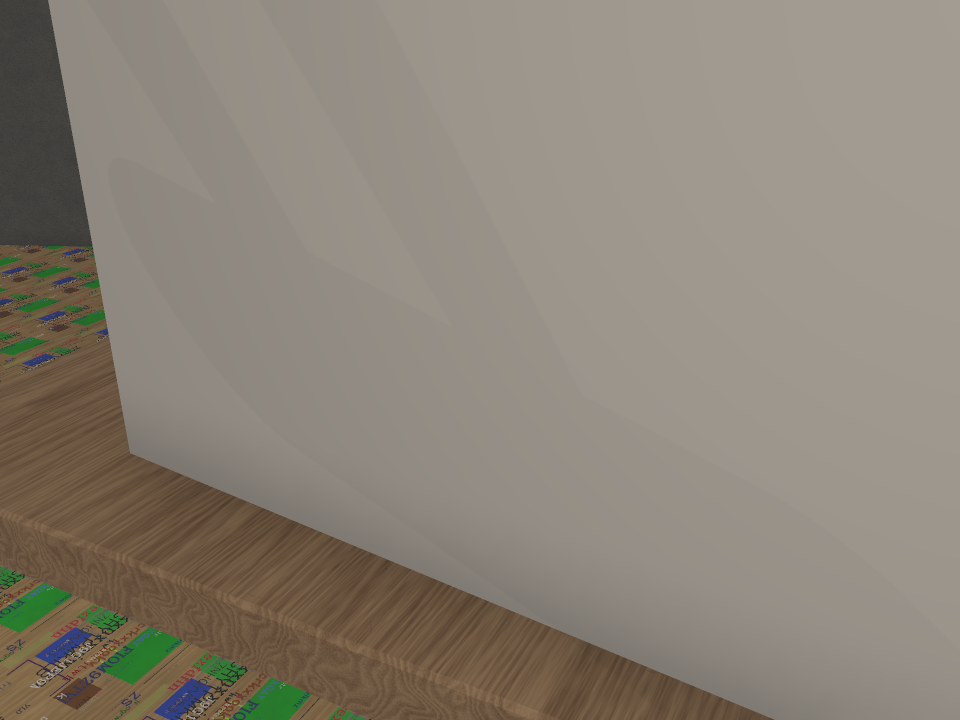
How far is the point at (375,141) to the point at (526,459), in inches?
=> distance from the point at (375,141) to the point at (526,459) is roughly 4.1 inches
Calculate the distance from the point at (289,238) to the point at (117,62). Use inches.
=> Going straight from the point at (289,238) to the point at (117,62) covers 3.6 inches.
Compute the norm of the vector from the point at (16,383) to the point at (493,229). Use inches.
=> distance from the point at (16,383) to the point at (493,229) is roughly 12.9 inches
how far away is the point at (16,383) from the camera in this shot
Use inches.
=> Along the camera's viewing axis, the point at (16,383) is 18.3 inches out.
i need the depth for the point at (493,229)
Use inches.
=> The depth of the point at (493,229) is 9.9 inches.
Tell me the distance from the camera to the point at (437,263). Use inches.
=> The distance from the camera to the point at (437,263) is 10.5 inches.
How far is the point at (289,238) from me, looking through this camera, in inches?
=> Along the camera's viewing axis, the point at (289,238) is 11.7 inches out.
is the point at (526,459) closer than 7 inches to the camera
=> no
